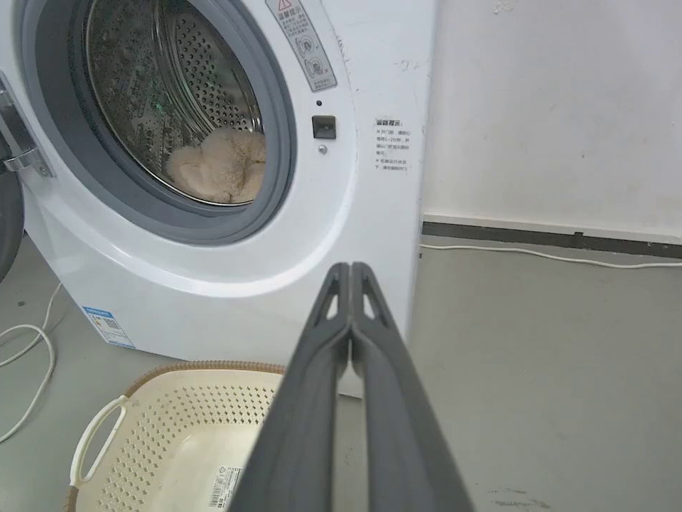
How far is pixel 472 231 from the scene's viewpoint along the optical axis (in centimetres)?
93.9

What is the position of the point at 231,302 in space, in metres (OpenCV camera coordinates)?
(-0.159, 0.067, 0.507)

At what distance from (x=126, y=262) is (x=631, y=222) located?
1.068 metres

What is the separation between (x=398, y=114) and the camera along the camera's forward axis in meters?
0.290

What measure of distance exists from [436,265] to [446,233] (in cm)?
12.1

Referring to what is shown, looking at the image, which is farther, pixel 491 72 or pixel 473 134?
pixel 473 134

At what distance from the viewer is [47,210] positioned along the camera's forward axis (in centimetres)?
49.0

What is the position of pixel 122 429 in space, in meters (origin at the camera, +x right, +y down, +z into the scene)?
(-0.300, 0.239, 0.470)

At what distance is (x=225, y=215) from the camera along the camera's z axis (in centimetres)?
51.5

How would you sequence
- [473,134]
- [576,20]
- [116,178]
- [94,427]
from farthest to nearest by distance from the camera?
1. [473,134]
2. [576,20]
3. [116,178]
4. [94,427]

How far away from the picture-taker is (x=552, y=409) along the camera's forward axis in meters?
0.586

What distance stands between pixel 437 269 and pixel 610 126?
1.556ft

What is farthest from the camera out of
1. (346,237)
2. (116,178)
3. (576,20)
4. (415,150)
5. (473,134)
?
(473,134)

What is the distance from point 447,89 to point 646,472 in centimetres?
76.2

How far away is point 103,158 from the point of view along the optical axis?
0.477m

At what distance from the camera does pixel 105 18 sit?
42.5 centimetres

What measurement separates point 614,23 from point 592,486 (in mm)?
781

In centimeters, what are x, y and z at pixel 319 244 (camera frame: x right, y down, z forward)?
(-2.7, -1.4, 41.9)

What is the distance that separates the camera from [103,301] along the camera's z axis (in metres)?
0.611

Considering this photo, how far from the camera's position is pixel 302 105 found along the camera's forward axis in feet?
1.070

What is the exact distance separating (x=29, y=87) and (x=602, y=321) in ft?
3.369

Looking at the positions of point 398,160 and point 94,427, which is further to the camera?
point 94,427

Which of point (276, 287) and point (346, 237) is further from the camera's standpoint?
point (276, 287)
